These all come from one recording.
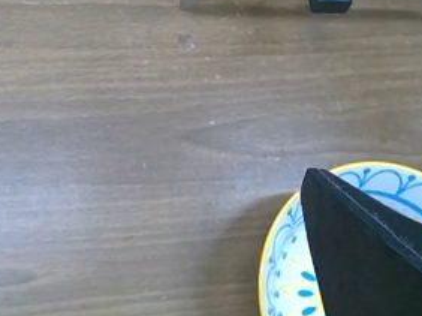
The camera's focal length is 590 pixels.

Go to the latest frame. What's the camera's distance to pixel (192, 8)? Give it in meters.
Approximately 0.339 m
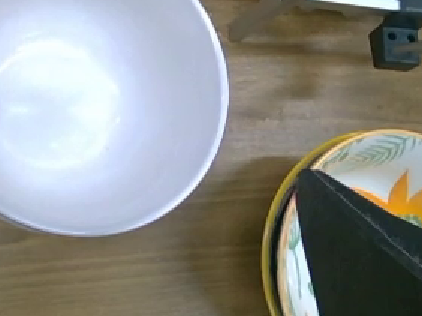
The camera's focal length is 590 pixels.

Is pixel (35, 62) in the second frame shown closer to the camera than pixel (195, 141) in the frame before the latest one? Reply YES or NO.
YES
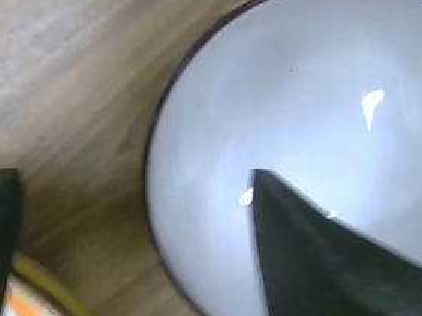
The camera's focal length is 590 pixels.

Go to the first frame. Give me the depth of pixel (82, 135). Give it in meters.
Approximately 0.311 m
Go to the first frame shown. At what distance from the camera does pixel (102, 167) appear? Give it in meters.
Approximately 0.310 m
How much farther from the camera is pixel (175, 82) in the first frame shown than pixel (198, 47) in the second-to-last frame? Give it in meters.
0.091 m
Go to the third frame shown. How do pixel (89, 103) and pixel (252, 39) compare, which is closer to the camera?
Pixel (252, 39)
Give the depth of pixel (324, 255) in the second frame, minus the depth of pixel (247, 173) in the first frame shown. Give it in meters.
-0.196 m
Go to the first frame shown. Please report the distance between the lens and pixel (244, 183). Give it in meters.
Approximately 0.326 m
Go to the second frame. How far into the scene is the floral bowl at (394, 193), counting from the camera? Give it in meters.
Approximately 0.310 m
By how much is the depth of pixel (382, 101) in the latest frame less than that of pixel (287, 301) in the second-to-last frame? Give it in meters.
0.070 m
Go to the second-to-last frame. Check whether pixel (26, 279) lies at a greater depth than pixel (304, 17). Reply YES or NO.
NO
